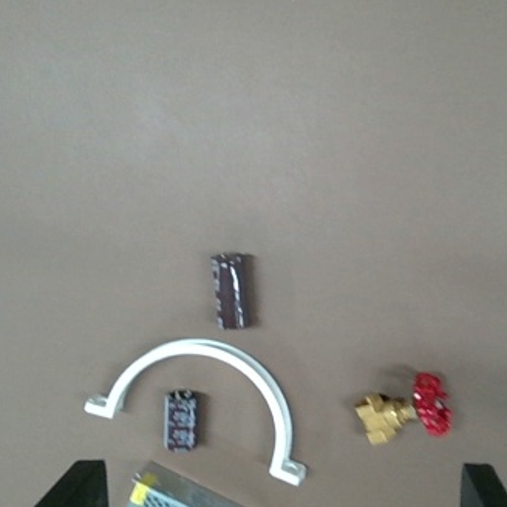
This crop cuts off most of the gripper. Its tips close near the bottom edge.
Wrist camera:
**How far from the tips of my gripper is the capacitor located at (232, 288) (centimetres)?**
about 34.0 centimeters

